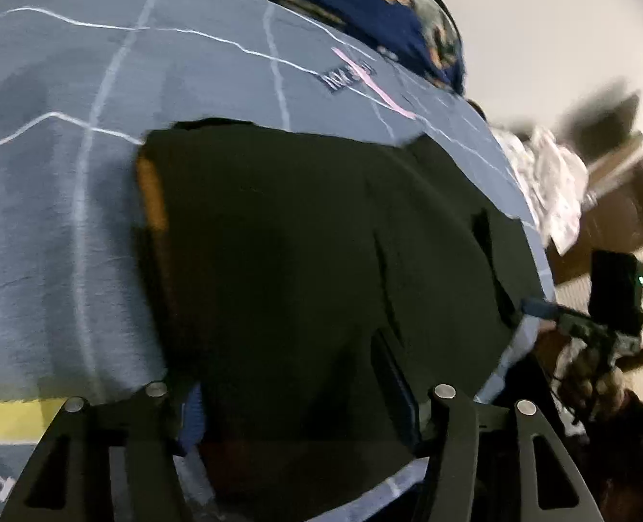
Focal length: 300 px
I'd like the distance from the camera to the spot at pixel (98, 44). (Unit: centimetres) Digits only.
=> 11.1
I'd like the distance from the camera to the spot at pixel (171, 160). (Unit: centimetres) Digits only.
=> 9.4
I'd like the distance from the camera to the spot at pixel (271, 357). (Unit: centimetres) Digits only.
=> 10.4
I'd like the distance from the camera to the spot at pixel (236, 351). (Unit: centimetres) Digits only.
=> 9.7
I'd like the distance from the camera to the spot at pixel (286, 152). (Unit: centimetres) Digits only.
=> 12.5
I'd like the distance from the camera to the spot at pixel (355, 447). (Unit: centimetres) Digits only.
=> 10.9
